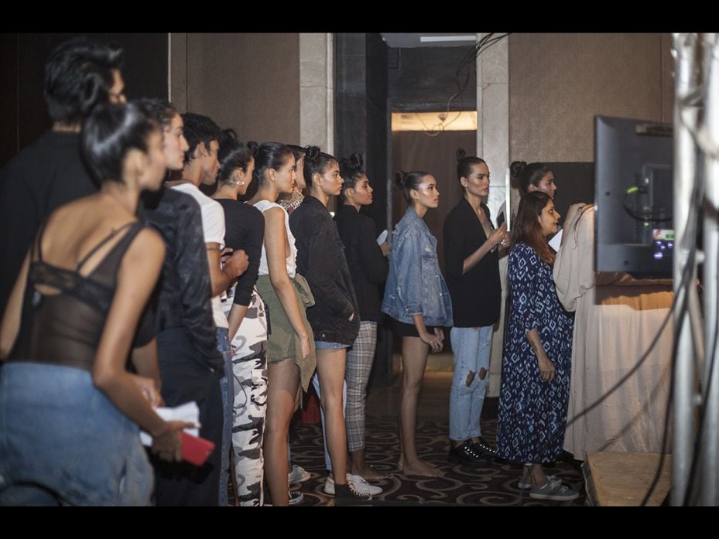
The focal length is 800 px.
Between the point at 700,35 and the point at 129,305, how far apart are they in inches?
64.3

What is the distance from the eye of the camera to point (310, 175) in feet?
13.1

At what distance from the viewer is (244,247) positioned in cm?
306

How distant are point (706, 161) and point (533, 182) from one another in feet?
8.84

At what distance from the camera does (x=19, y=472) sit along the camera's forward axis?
1800 mm

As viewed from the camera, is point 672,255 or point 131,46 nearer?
point 672,255

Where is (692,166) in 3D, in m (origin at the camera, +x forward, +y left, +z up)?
(2.13, -0.89, 0.28)

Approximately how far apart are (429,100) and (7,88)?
4.03 metres

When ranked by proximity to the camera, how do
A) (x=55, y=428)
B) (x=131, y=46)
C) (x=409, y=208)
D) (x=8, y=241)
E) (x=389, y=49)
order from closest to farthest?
1. (x=55, y=428)
2. (x=8, y=241)
3. (x=409, y=208)
4. (x=131, y=46)
5. (x=389, y=49)

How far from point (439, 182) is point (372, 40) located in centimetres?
245

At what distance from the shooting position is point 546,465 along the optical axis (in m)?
4.62

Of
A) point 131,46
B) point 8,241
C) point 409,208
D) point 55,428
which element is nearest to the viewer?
point 55,428

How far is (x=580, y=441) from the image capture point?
4.16 meters

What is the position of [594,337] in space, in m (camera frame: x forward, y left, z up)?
(4.06, -1.20, -0.35)

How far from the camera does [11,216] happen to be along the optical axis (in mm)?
2072

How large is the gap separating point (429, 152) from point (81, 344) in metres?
7.66

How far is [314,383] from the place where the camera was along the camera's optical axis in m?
4.17

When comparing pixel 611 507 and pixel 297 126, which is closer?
pixel 611 507

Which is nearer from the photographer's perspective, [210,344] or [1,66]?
[210,344]

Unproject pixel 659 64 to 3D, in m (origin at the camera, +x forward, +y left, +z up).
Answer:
(6.17, -2.33, 1.59)

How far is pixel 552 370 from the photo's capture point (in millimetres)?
4055

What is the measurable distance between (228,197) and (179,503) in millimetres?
1276

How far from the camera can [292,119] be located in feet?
21.1
